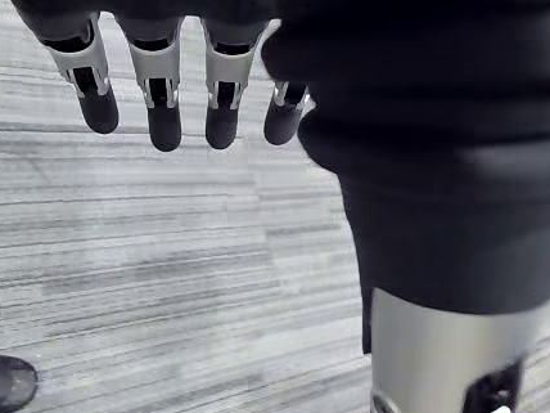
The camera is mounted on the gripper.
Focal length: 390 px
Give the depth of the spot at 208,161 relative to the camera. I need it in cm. 72.8 cm or so.
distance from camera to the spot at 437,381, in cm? About 7.0 cm.
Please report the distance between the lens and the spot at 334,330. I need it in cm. The camera is 74.9 cm from the spot at 334,330.
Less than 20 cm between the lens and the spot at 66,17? yes
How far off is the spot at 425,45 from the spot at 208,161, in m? It's about 0.697 m.
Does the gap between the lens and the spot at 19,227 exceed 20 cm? yes
